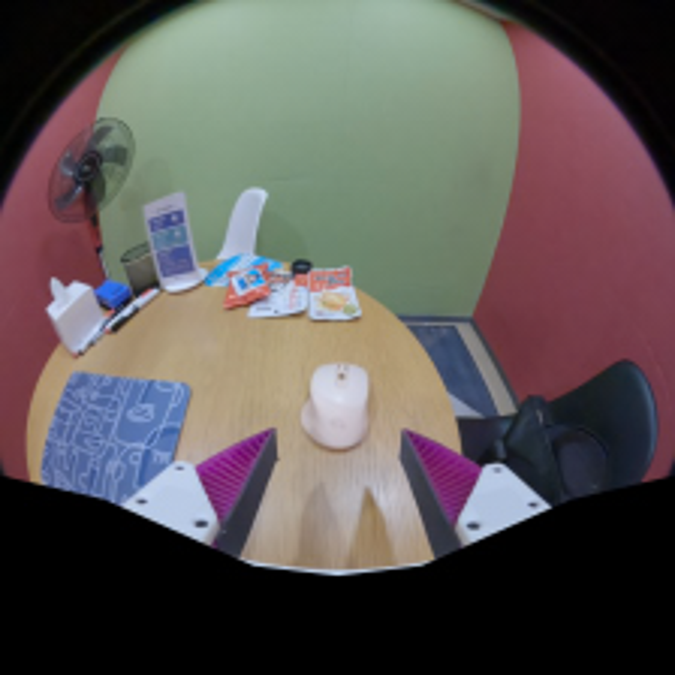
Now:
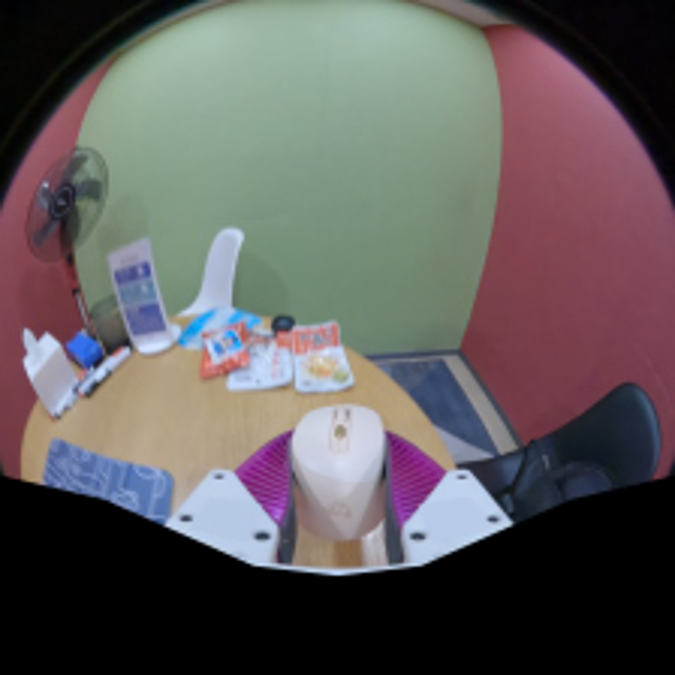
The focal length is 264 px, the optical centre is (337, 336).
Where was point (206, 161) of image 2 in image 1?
[231, 126]
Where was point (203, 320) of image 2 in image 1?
[228, 264]
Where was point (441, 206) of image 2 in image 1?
[459, 177]
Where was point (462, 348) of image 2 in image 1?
[474, 316]
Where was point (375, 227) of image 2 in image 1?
[393, 192]
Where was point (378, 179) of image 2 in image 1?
[397, 147]
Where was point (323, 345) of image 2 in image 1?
[337, 284]
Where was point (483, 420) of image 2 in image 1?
[490, 388]
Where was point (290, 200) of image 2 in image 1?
[312, 163]
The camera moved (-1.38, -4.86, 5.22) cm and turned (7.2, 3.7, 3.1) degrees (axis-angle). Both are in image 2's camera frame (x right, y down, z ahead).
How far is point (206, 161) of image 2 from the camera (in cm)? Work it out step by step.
In image 1: (231, 126)
Lens distortion: too large to triangulate
Estimated depth ≈ 82.5 cm
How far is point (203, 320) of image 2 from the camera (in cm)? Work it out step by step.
In image 1: (228, 264)
Lens distortion: too large to triangulate
Estimated depth ≈ 50.3 cm
